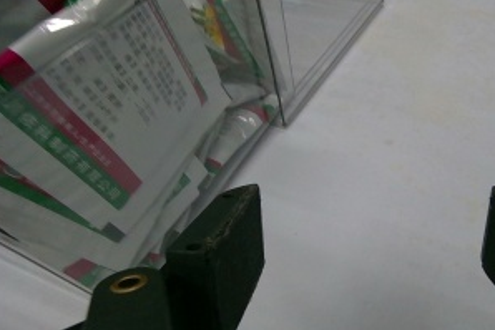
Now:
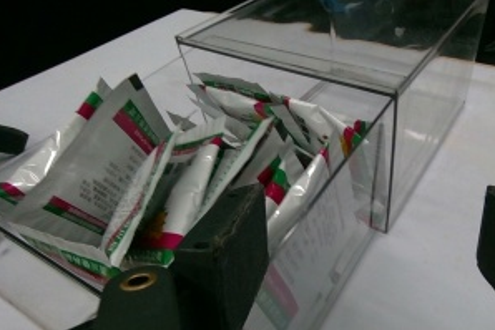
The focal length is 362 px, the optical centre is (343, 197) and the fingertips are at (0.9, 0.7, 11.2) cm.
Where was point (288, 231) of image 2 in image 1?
[68, 48]
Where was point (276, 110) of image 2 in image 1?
out of view
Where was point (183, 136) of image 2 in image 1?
out of view
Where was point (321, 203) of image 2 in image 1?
[134, 34]
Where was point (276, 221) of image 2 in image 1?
[48, 36]
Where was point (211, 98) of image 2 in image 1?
out of view
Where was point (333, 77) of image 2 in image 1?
out of view
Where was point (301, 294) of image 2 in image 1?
[138, 161]
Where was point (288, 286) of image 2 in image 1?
[103, 139]
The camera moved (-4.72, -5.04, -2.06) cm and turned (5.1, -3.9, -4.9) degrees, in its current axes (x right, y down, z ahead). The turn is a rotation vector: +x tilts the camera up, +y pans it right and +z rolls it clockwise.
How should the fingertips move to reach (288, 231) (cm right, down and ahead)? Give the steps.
In image 1: (68, 48)
Lens distortion: small
With the camera's turn undone = (68, 48) rotated by (-5.1, 3.9, 4.9) degrees = (124, 70)
Parallax in x = 124 - 288 = -164 px
Pixels from centre = 124 - 343 = -219 px
Depth = (focal length × move right - pixels from centre × move ahead) / parallax = (362 × (-4.72) - (-219) × (-2.06)) / (-164) = (-1708.64 - 451.14) / (-164) = -2159.78 / (-164) = 13.2 cm
Right of the camera = (x - centre x) × depth / focal length = (288 - 343) × 13.2 / 362 = -2.0 cm
Down from the camera = (y - centre y) × depth / focal length = (231 - 197) × 13.2 / 362 = 1.2 cm
Offset = (right, down, depth) - fingertips = (-2.0, 1.2, 13.2) - (0.9, 0.7, 11.2) = (-2.9, 0.5, 2.0) cm
Between the fingers? no
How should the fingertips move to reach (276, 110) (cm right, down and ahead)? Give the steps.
In image 1: out of view, so can't triangulate
Depth by eye ≈ 20.7 cm
Right of the camera = (x - centre x) × depth / focal length = (276 - 343) × 20.7 / 362 = -3.8 cm
Down from the camera = (y - centre y) × depth / focal length = (110 - 197) × 20.7 / 362 = -5.0 cm
Offset = (right, down, depth) - fingertips = (-3.8, -5.0, 20.7) - (0.9, 0.7, 11.2) = (-4.7, -5.7, 9.5) cm
Between the fingers? no
